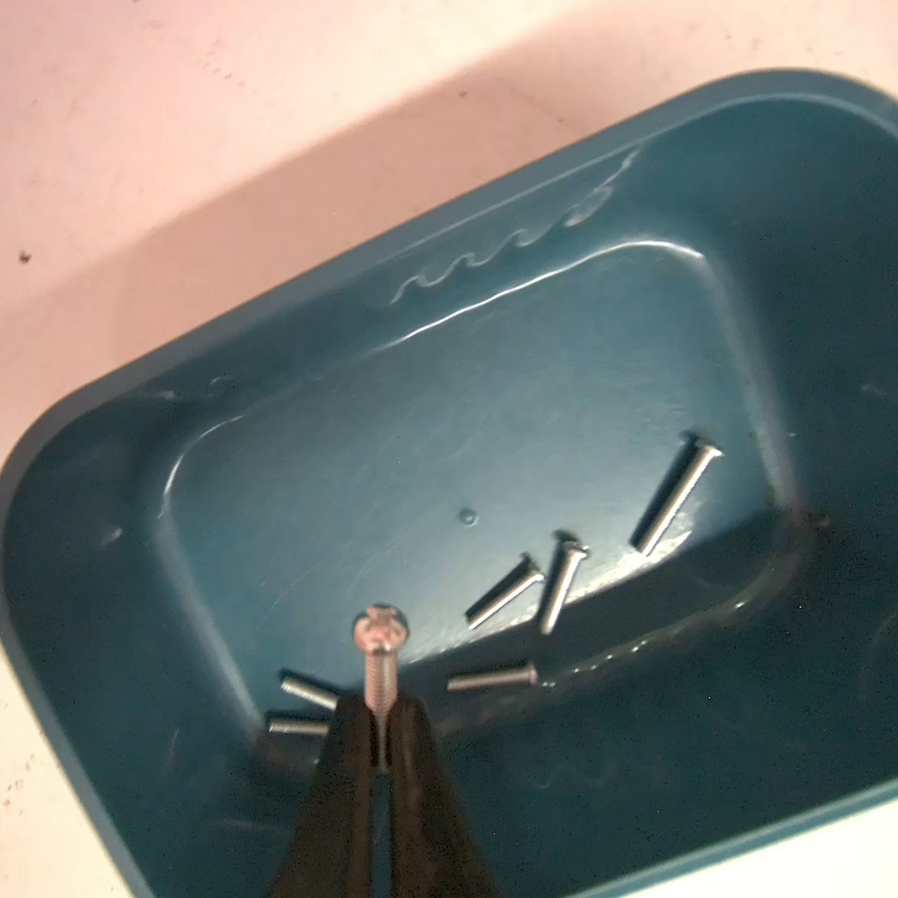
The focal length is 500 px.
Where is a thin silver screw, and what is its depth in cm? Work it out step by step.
Location: (569, 556)
Edges: (550, 633), (576, 540)
Apparent size = √((576 − 550)² + (633 − 540)²) = 97 px
Real size ≈ 3.5 cm
Depth = focal length × real size / apparent size = 500 × 3.5 / 97 = 18.0 cm
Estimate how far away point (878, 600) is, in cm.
14.7
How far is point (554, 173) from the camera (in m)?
0.11
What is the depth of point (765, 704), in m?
0.15
